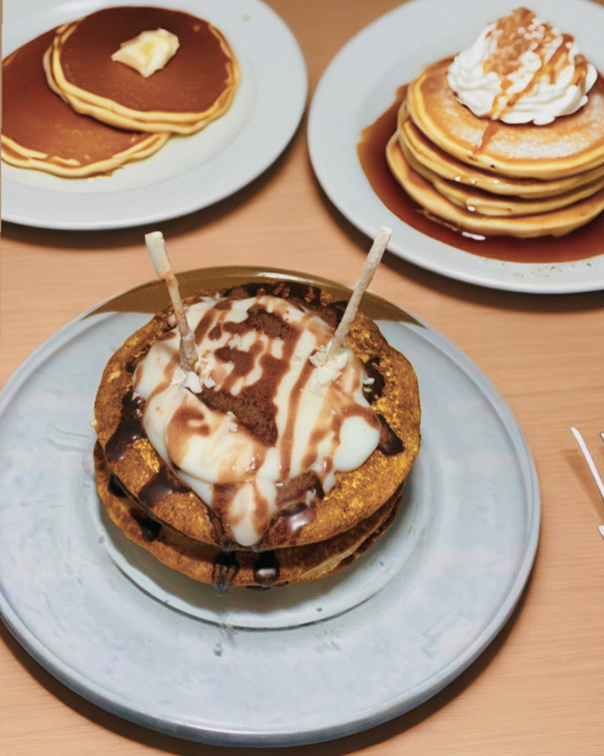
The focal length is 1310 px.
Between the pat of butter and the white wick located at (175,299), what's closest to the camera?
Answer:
the white wick
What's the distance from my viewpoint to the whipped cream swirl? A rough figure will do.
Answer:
approx. 0.62 metres
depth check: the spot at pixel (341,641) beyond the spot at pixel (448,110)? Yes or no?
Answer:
no
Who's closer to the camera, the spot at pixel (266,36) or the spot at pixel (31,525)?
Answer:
the spot at pixel (31,525)
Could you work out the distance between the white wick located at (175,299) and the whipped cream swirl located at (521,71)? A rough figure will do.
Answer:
approx. 0.26 metres
